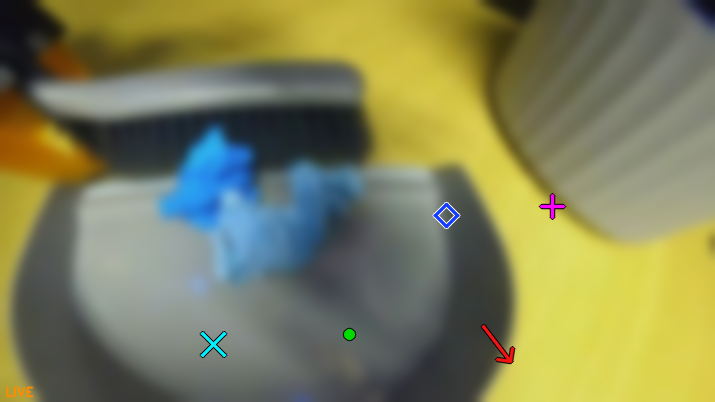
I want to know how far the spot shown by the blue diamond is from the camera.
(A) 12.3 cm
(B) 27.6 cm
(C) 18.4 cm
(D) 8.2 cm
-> C
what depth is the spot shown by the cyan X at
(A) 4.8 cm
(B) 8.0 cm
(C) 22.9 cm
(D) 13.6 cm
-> D
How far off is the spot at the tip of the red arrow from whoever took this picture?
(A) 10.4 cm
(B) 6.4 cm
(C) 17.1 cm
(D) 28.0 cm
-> C
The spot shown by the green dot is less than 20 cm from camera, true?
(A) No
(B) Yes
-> B
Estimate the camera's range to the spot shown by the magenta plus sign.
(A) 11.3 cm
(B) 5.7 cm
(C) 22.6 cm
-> C
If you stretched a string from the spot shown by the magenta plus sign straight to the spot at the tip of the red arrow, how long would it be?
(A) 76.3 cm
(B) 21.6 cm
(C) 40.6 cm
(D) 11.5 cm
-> D
